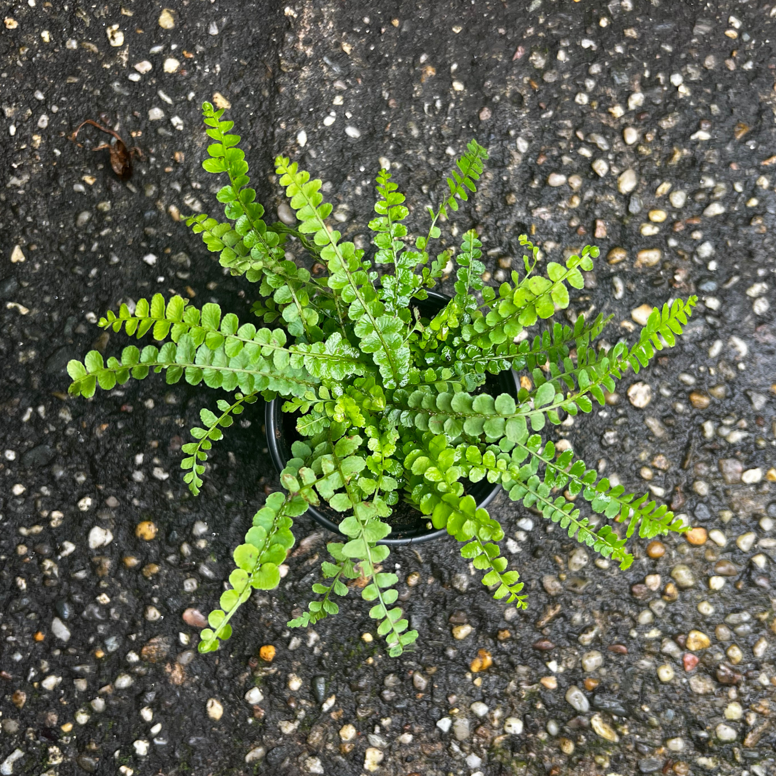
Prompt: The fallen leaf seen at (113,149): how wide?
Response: In reality, the fallen leaf seen at (113,149) is 0.02 metres wide.

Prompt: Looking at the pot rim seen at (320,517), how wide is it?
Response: The estimated width of the pot rim seen at (320,517) is 0.11 metres.

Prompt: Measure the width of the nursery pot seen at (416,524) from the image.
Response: A gripper closing on the nursery pot seen at (416,524) needs an opening of about 0.12 metres.

